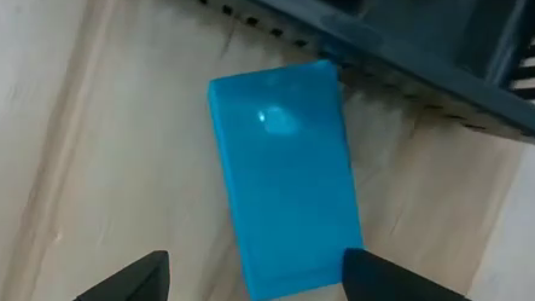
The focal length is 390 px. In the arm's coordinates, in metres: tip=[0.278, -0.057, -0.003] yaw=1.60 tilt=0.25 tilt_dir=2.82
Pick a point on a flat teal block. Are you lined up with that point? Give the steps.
Flat teal block: pixel (285, 197)
Going straight down, the gripper lands at: (260, 264)
Gap right in the image ≈ 0.006 m
Gap up in the image ≈ 0.019 m
Image right, in the arm's axes = (cos(yaw), sin(yaw)) = (cos(1.60), sin(1.60)) = (-0.029, 1.000)
Image up, in the arm's axes = (-sin(yaw), cos(yaw)) = (-1.000, -0.029)
Move = gap right * image right + gap up * image up = 0.006 * (-0.029, 1.000) + 0.019 * (-1.000, -0.029) = (-0.019, 0.005) m
Target = tip + move = (0.278, -0.057) + (-0.019, 0.005) = (0.259, -0.052) m
Distance to move = sqrt((-0.019)^2 + 0.005^2) = 0.01965 m
Lined up (within 0.02 m)? 0.01965 < 0.02, so yes
